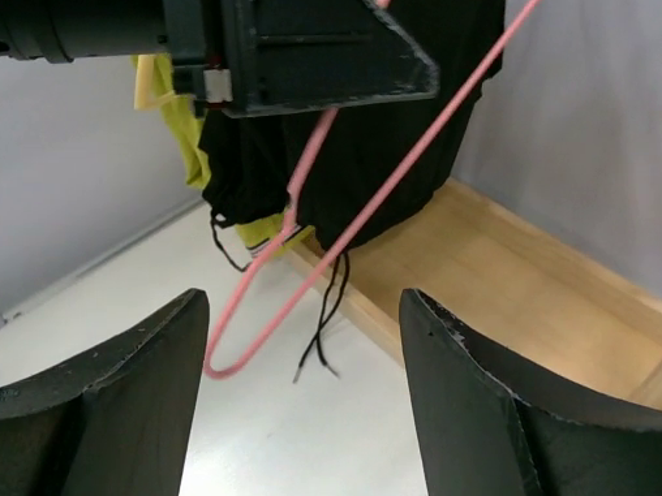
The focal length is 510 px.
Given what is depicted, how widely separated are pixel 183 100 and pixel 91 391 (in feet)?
1.493

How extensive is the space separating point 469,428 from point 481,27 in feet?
1.369

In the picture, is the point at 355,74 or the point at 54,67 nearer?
the point at 355,74

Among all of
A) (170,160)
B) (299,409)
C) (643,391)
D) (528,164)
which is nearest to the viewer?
(643,391)

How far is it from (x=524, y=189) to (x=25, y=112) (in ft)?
2.135

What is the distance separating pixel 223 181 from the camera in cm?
51.0

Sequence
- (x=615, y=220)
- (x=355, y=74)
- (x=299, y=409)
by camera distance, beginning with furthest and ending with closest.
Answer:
(x=615, y=220), (x=299, y=409), (x=355, y=74)

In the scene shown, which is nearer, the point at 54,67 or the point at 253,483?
the point at 253,483

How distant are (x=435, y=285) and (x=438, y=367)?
55.4 cm

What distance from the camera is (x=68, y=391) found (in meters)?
0.076

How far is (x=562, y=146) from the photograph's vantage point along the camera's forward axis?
61.6 cm

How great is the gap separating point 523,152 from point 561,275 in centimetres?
16.5

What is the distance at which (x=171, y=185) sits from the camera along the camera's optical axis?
0.808 meters

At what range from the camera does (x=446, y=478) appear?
10.3 cm

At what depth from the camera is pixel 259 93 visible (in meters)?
0.166

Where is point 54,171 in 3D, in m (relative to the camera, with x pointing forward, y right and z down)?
(0.667, -0.372, -0.103)

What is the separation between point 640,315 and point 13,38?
0.628 meters

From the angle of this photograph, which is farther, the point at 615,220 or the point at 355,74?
the point at 615,220

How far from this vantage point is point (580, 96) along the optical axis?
0.561 metres

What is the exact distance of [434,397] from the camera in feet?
0.364

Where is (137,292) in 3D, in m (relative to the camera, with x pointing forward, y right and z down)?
(0.686, -0.263, 0.060)

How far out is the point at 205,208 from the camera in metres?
0.775

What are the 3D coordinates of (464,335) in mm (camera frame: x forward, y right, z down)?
(107, 28, 18)
